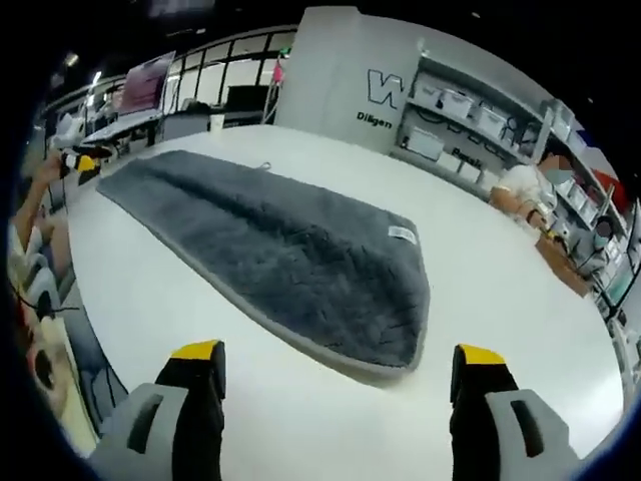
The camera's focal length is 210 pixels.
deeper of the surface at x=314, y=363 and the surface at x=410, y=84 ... The surface at x=410, y=84.
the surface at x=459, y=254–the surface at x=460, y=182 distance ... 7.0 feet.
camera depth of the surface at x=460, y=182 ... 6.4 feet.
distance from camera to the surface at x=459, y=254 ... 1.2 feet.
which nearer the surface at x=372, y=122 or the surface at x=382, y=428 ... The surface at x=382, y=428.
